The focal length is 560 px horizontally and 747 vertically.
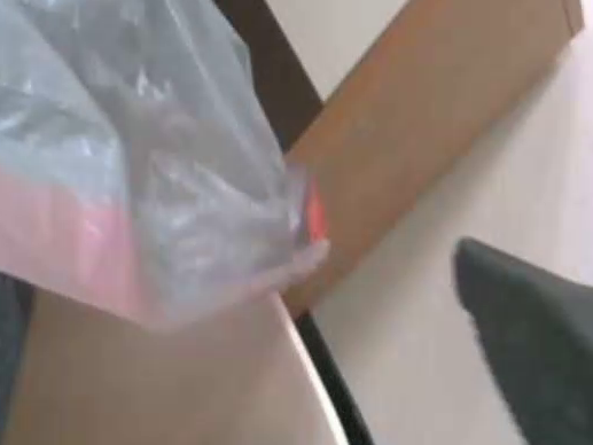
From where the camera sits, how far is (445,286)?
0.695 m

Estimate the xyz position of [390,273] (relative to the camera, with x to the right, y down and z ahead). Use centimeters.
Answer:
(11.3, 4.9, 72.6)

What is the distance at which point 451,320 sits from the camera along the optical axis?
69.3 centimetres

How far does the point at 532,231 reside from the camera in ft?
2.155

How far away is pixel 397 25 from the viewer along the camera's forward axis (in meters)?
0.382

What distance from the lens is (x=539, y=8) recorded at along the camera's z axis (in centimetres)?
49.7

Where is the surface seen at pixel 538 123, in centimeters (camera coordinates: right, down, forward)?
(25.4, -7.9, 65.3)

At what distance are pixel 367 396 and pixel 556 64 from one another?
358 mm

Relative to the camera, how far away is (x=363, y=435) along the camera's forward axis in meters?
0.741

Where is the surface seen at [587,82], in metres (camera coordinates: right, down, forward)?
(0.293, -0.107, 0.634)

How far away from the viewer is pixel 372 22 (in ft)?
1.275

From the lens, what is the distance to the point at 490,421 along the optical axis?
0.674m

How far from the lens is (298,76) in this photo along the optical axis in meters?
0.422
